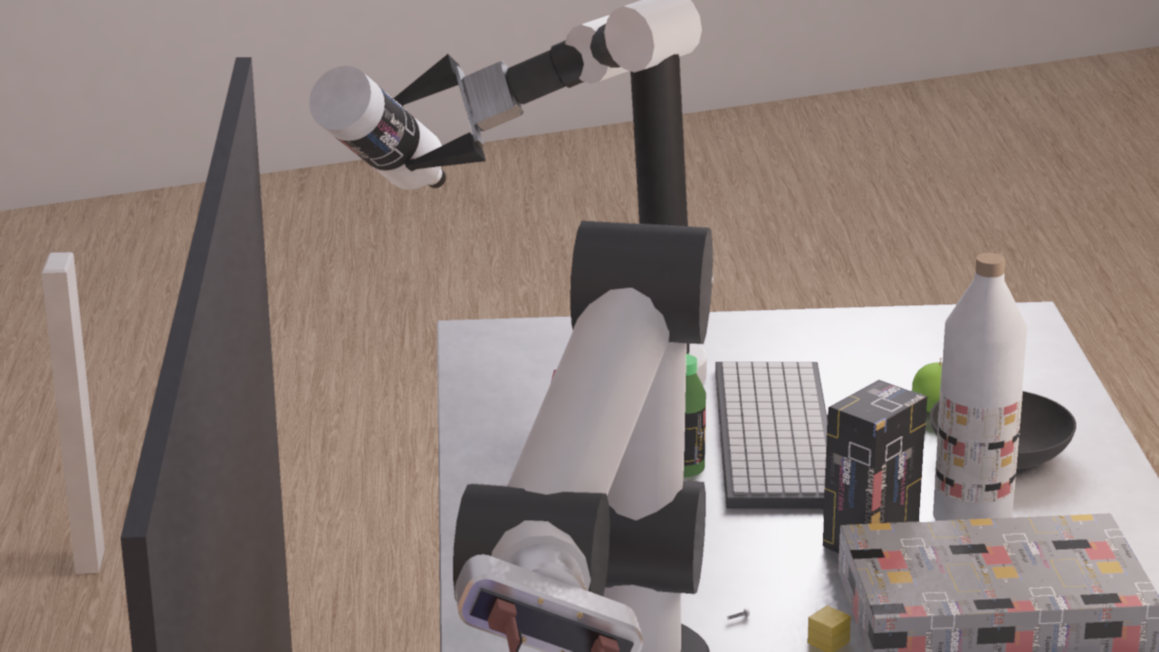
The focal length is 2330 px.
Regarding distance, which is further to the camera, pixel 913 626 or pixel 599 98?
pixel 599 98

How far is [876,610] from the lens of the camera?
2306 millimetres

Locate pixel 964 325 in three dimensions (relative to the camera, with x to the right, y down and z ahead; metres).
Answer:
(0.409, 0.000, 2.471)

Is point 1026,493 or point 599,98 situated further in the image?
point 599,98

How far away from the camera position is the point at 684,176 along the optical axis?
9.195 ft

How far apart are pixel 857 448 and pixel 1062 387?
0.534 metres

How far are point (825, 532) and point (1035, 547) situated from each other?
233 millimetres

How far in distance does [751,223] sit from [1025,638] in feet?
9.368

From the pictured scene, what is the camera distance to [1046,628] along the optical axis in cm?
231.3

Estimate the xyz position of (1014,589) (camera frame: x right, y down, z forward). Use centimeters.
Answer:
(43.8, 26.5, 234.2)

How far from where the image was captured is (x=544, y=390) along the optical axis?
9.479 ft

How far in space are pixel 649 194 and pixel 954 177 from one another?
2694 mm

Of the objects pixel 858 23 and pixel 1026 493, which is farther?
pixel 858 23

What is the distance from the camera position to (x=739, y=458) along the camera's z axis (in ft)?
8.813

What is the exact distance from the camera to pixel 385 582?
12.272ft

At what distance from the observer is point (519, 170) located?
213.54 inches

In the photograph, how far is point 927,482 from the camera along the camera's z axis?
8.751 feet
